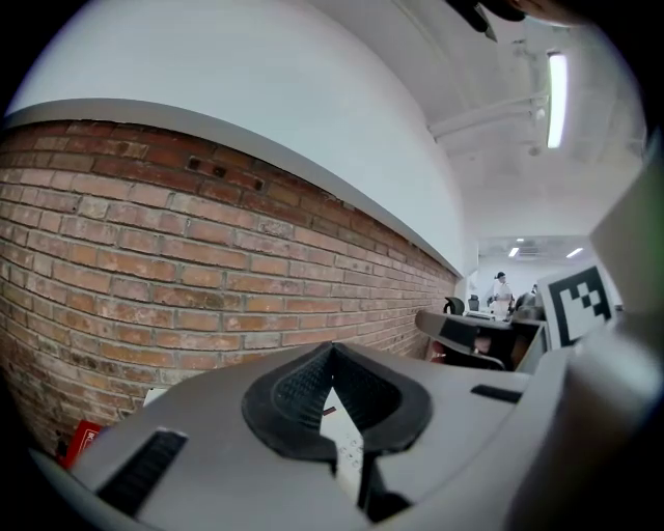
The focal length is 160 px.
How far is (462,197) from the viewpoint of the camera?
2.490m

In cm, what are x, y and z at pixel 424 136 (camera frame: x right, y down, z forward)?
(88.5, -123.6, 111.5)

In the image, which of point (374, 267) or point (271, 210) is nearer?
point (271, 210)

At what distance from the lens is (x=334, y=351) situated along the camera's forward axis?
10.0 centimetres

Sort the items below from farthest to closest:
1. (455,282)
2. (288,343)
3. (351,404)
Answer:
(455,282) → (288,343) → (351,404)

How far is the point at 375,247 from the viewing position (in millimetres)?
769

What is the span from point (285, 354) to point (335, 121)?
639 millimetres

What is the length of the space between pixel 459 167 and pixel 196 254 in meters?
3.471

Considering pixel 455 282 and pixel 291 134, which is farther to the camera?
pixel 455 282

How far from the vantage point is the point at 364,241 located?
2.359 feet

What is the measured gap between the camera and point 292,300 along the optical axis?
0.499 m

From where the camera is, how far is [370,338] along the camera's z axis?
768 millimetres

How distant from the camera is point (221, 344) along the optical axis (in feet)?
1.173

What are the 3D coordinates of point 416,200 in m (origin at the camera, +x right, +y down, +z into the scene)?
(0.486, -0.374, 0.804)

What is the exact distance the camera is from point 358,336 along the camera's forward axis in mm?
704

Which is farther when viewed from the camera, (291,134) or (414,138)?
(414,138)

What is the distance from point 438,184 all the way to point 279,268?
61.53 inches

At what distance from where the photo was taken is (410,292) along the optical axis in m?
1.048

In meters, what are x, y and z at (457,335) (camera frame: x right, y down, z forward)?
(0.107, 0.060, 0.107)

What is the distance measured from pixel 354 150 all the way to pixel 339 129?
9.1 centimetres

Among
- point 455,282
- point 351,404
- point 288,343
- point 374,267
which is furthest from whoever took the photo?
point 455,282

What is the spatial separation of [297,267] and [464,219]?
3412mm

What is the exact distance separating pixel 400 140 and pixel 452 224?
1301 mm
